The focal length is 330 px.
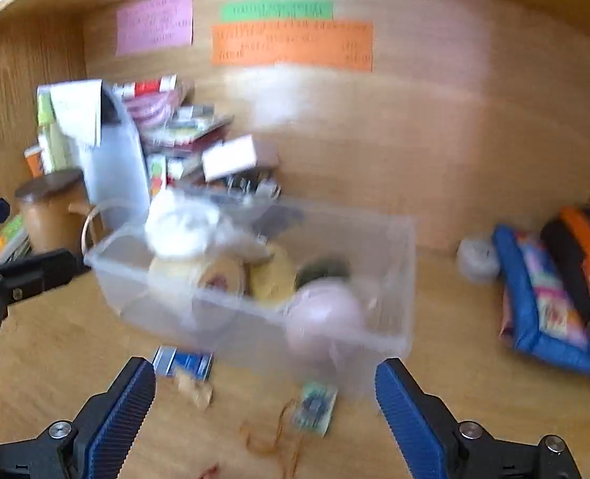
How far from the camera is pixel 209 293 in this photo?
0.205 metres

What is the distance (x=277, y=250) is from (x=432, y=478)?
0.946 ft

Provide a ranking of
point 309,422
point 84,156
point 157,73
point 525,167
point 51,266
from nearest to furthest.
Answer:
1. point 51,266
2. point 309,422
3. point 525,167
4. point 84,156
5. point 157,73

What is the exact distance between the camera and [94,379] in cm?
21.2

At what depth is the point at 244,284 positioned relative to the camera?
0.282 metres

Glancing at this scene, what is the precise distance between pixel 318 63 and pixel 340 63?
0.088ft

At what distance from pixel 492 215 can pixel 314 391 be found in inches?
12.57

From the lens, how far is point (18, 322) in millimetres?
250

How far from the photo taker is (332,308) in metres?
0.216

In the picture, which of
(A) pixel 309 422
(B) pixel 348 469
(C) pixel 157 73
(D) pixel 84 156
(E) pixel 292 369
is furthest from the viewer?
(C) pixel 157 73

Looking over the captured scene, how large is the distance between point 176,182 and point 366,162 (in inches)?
9.20

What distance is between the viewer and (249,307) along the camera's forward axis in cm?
19.7

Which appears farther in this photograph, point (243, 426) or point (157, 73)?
point (157, 73)

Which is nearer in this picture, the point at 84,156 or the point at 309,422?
the point at 309,422

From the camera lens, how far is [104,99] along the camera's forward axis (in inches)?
11.54

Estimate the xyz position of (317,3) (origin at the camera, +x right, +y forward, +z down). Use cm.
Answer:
(3.3, 31.7, -28.2)

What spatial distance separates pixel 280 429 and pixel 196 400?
64mm

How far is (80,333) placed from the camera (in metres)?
0.252

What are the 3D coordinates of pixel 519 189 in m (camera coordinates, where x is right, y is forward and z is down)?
(0.284, 0.340, -0.071)

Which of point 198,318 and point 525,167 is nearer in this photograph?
point 198,318

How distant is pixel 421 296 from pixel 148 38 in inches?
20.03

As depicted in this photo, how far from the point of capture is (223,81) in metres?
0.404

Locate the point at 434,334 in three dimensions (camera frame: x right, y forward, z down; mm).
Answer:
(135, 283, 86)
